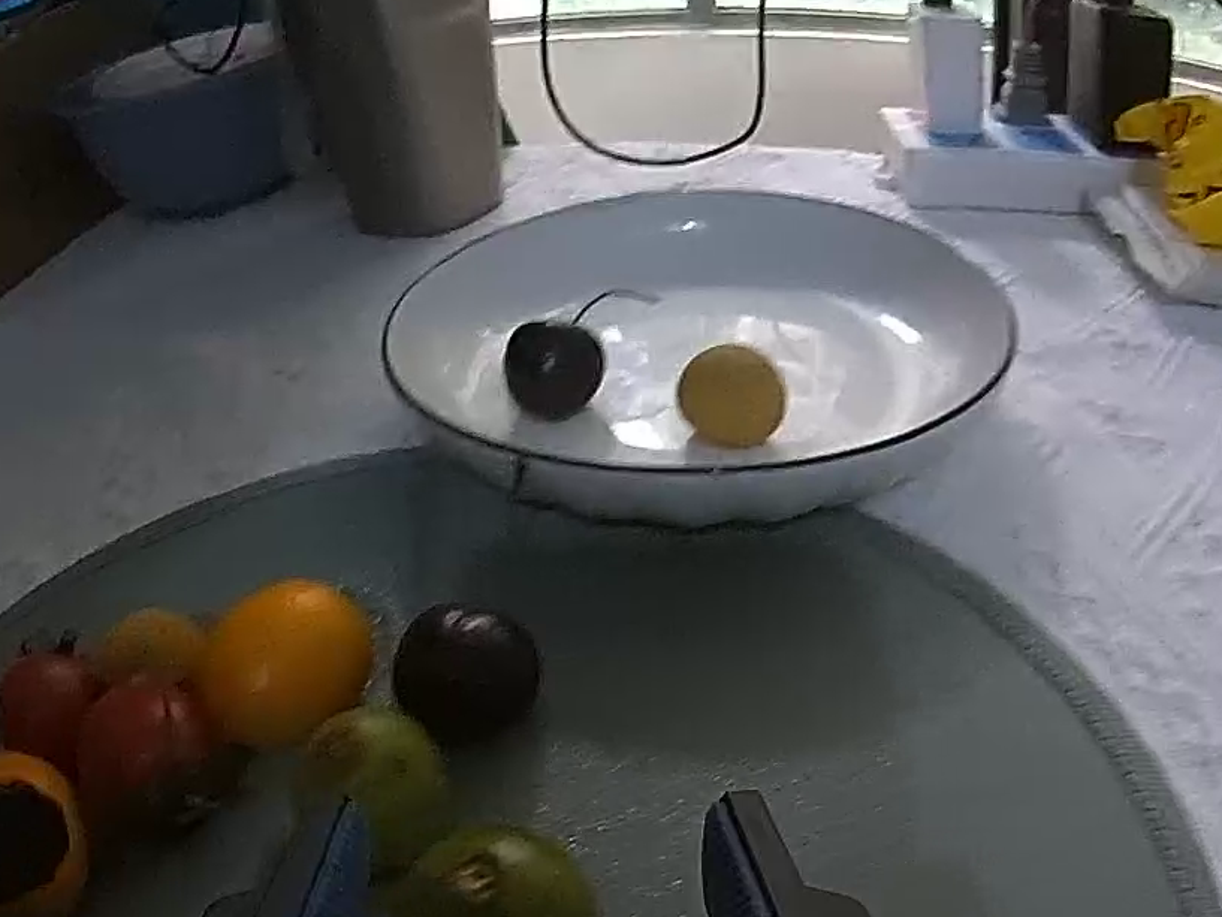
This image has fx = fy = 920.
If y increases upward from the bottom of the image, is the y of the steel tumbler minus the y of the dark cherry at column 551, row 367 negative or positive?
Answer:
positive
To swap the steel tumbler and the yellow fruit at column 730, row 397, which way should someone at the camera slide the steel tumbler, left or right?
Answer:
right
Suppose I flip the picture like a mirror. Where does the power strip land relative to the yellow fruit at column 730, row 397: left or right?
Answer:
left
Dragging both straight at the camera, does the yellow fruit at column 730, row 397 reach it before the power strip?
Answer:
yes
If two balls were rolled at equal speed straight from the camera, one to the yellow fruit at column 730, row 397 and one to the power strip, which object would be hit first, the yellow fruit at column 730, row 397 or the power strip?
Answer:
the yellow fruit
